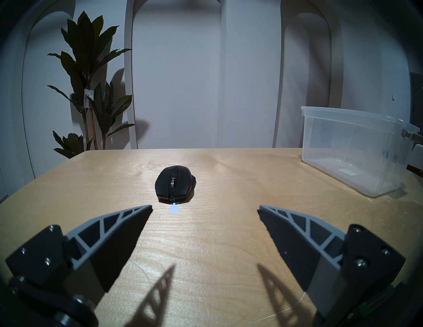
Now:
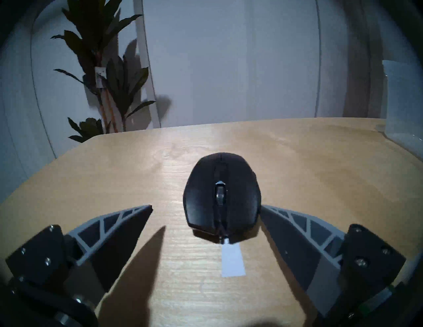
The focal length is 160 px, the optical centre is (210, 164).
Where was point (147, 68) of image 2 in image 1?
[130, 96]
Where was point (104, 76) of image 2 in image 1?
[92, 98]
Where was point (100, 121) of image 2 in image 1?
[82, 137]
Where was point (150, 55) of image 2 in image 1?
[134, 84]
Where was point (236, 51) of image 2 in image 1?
[209, 88]
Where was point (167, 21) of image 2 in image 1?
[152, 55]
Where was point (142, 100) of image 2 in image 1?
[123, 122]
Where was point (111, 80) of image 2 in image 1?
[97, 102]
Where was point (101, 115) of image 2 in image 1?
[83, 132]
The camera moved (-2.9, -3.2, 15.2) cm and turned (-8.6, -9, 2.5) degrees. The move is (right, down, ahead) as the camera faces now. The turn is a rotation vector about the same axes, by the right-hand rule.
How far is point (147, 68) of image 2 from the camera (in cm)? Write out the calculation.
Match in image 1: (130, 96)
Lens distortion: too large to triangulate
Depth by eye ~ 95.1 cm
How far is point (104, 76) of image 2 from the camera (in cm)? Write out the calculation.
Match in image 1: (92, 98)
Lens distortion: too large to triangulate
Depth by eye ~ 88.5 cm
